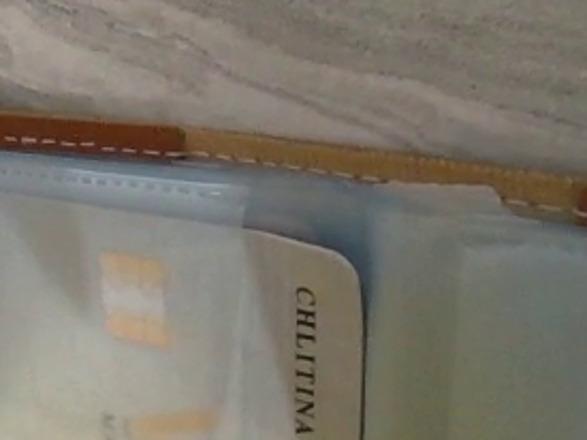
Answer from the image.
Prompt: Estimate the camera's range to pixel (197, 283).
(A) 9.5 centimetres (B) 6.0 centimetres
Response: A

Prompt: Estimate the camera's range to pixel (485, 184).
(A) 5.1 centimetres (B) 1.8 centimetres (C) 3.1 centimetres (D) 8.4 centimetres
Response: D

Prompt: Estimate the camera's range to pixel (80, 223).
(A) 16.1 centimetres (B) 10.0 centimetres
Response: B

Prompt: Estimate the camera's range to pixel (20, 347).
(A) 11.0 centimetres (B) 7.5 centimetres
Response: A

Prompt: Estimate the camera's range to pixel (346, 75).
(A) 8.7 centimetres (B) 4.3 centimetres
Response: A

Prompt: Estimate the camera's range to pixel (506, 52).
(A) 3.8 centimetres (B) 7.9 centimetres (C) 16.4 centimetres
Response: B

